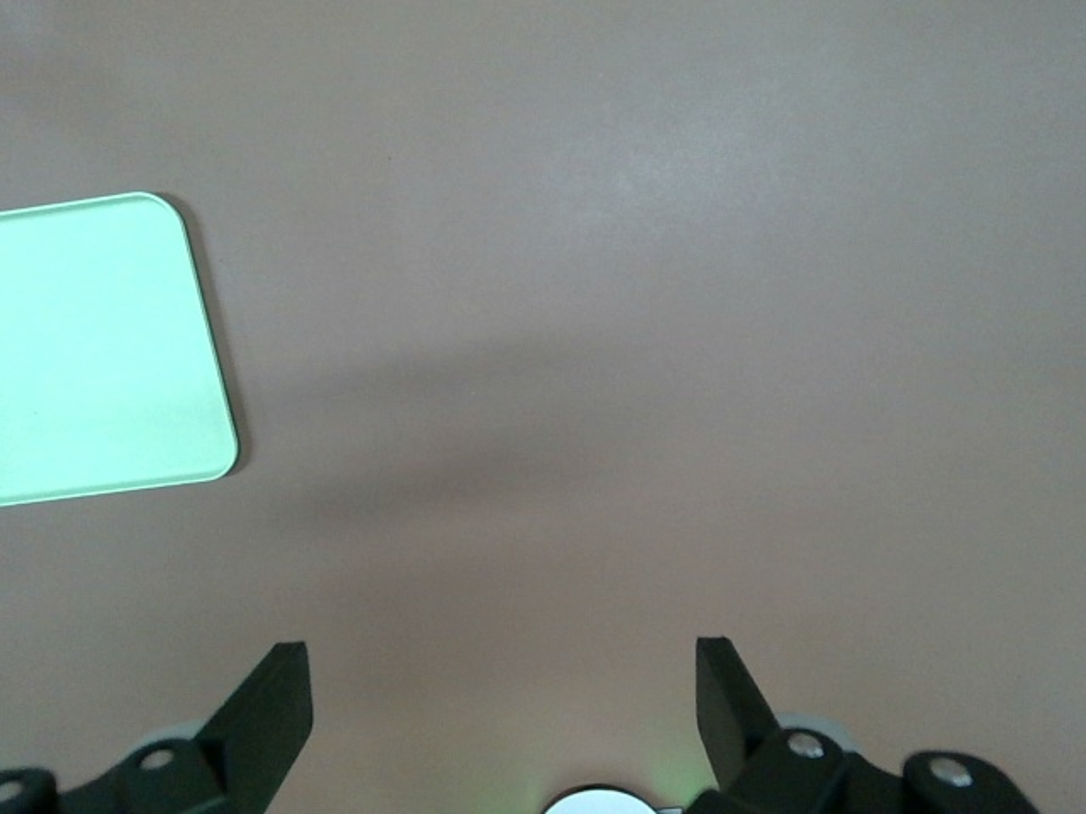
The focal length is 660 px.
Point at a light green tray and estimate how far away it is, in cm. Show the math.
Position in the image: (114, 406)
Endpoints: (85, 200), (120, 488)
Apparent span = √((120 - 85)² + (488 - 200)²) = 290 px
Physical span ≈ 26.7 cm
Depth = focal length · physical span / apparent span = 660 · 26.7 / 290 = 60.8 cm
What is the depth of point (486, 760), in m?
0.70
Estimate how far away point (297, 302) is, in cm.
59.3
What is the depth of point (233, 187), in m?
0.57
